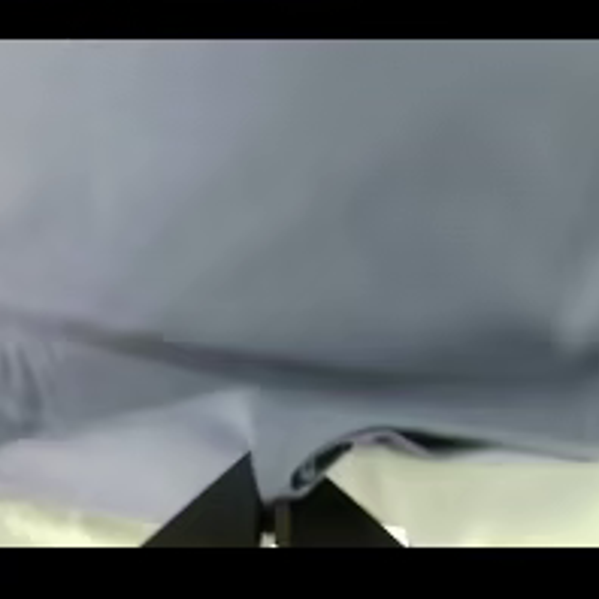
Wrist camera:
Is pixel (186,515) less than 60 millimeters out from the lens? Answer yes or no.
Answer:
No.
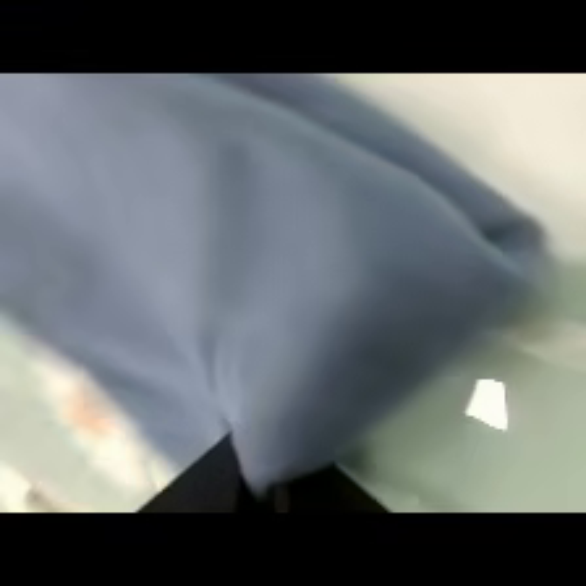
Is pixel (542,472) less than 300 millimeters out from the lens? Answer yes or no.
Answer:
Yes.
